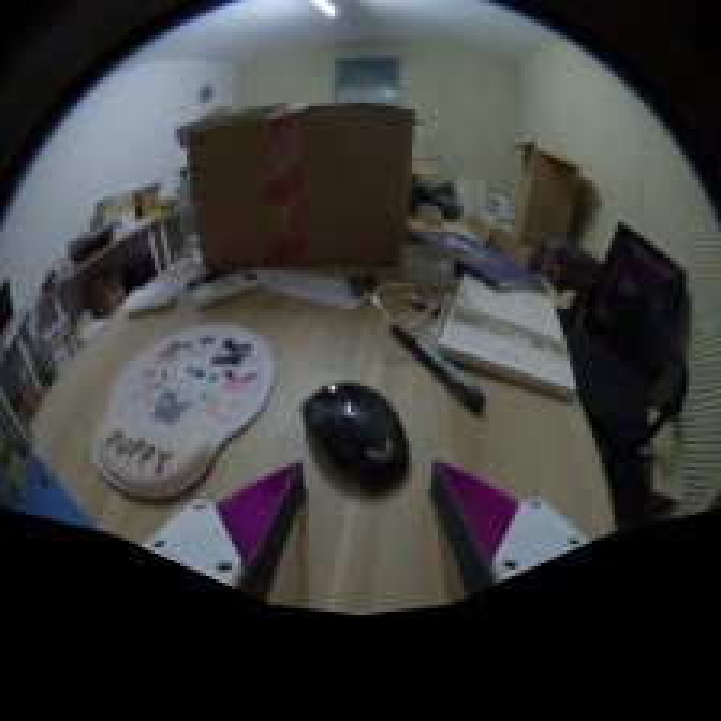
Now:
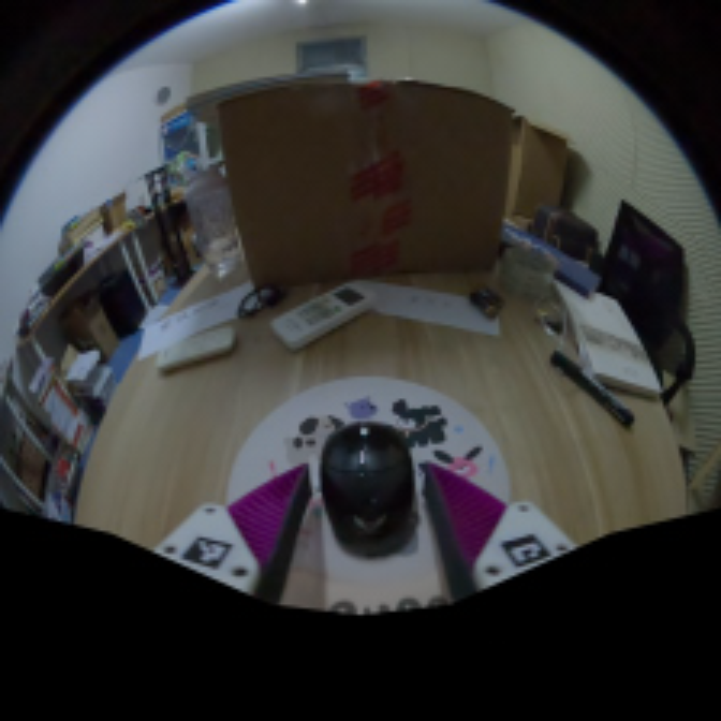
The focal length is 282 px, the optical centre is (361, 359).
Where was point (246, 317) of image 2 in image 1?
[189, 287]
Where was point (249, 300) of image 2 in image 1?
[197, 277]
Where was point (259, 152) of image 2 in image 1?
[208, 172]
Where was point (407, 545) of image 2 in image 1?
[174, 419]
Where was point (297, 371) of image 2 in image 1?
[193, 320]
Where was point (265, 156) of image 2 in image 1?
[211, 174]
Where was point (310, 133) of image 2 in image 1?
[238, 157]
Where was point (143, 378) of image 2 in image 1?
[117, 319]
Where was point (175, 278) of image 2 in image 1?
hidden
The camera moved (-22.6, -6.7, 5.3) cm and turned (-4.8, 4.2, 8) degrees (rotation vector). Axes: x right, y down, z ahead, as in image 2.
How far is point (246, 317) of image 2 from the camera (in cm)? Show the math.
Match in image 1: (189, 287)
Lens distortion: too large to triangulate
Depth ≈ 37.3 cm
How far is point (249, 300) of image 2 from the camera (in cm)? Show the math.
Match in image 1: (197, 277)
Lens distortion: too large to triangulate
Depth ≈ 39.8 cm
